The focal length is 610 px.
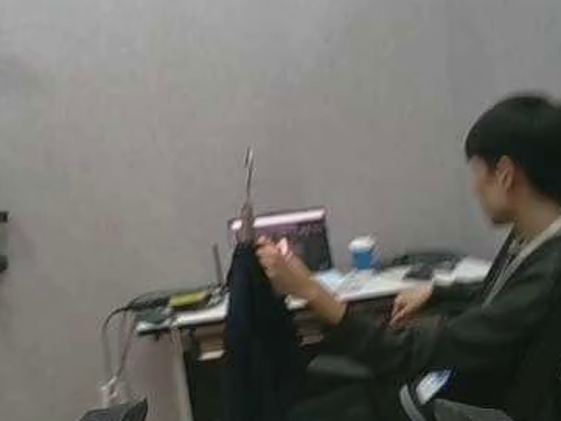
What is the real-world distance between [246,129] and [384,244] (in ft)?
2.221

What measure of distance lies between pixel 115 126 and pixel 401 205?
1.093 meters

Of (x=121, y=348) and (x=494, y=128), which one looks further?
(x=121, y=348)

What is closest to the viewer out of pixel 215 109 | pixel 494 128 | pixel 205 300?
pixel 494 128

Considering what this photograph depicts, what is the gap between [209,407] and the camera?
2020 millimetres

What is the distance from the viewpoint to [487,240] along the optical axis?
2.212 meters

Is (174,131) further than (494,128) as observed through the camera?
Yes

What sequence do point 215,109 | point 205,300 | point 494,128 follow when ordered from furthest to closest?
point 215,109, point 205,300, point 494,128

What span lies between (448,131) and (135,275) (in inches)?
50.85

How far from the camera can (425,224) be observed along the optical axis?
2.366 metres

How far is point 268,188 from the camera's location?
7.429 feet

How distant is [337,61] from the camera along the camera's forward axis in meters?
2.296

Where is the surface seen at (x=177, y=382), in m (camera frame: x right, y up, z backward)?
(-0.343, -0.577, -1.983)

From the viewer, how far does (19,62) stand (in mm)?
2114

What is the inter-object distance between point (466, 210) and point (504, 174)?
48.70 inches

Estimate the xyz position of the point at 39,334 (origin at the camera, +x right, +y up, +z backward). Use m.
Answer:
(-0.870, -0.449, -2.139)

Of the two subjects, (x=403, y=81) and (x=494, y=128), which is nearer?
(x=494, y=128)

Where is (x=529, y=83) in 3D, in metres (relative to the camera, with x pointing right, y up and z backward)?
(0.738, 0.375, -1.872)

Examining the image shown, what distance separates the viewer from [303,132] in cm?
228.2

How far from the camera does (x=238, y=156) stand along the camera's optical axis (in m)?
2.202

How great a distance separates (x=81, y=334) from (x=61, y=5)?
1152 mm

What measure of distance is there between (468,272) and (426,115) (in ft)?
2.216

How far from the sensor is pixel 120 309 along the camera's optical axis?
1969 millimetres
